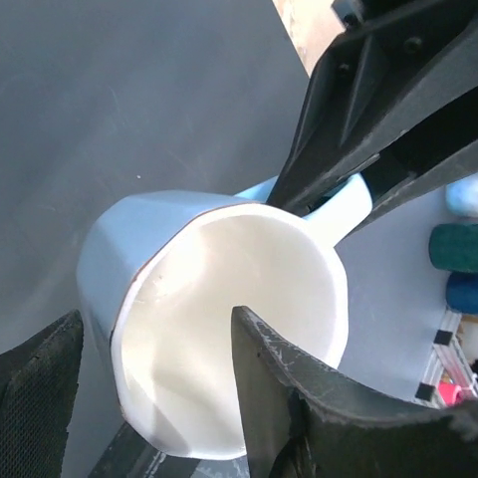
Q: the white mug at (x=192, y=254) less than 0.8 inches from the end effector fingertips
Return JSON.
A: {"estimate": false}
